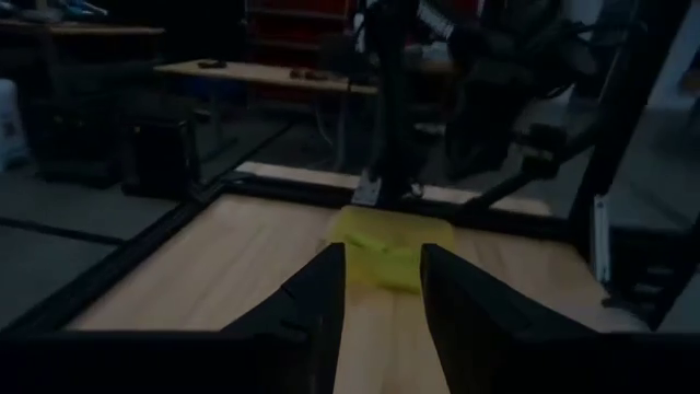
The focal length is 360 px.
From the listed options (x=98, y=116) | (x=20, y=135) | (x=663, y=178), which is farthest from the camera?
(x=663, y=178)

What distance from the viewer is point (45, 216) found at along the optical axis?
6.951ft

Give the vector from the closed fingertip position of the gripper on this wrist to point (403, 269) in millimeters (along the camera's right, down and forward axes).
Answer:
(64, 82, 407)

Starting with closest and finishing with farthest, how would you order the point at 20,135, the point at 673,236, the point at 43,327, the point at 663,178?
the point at 43,327 → the point at 673,236 → the point at 20,135 → the point at 663,178

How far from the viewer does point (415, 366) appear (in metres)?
0.414

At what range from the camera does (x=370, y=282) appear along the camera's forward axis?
53.5cm

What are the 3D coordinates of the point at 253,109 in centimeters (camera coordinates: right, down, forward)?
(-122.0, -111.4, 434.8)

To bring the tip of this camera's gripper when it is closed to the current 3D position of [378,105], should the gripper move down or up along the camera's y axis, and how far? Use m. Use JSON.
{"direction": "up", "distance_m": 0.194}

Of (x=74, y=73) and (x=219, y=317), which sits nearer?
(x=219, y=317)

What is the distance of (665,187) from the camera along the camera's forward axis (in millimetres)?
3216

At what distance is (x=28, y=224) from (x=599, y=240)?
106.45 inches

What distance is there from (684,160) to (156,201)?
5.308m

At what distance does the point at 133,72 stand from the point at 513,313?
3.975 m

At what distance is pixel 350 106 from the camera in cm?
289.2

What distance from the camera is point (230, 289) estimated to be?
50.6 cm

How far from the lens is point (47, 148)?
2512 mm

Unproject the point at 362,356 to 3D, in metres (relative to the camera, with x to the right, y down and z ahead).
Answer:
(0.012, 0.186, 0.421)

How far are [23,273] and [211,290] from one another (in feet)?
5.958

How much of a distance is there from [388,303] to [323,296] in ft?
1.485

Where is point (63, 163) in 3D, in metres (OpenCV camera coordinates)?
(-2.071, -0.266, 2.516)

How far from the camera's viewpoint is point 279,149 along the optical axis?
10.777ft

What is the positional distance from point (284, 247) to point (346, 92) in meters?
2.105

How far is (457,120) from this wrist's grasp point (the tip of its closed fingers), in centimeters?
34.8

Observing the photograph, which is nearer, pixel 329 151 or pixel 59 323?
pixel 59 323

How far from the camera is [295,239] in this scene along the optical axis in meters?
0.633

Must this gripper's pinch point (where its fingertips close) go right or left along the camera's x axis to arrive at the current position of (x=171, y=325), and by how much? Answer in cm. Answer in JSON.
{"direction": "left", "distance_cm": 23.7}

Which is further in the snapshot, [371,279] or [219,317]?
[371,279]
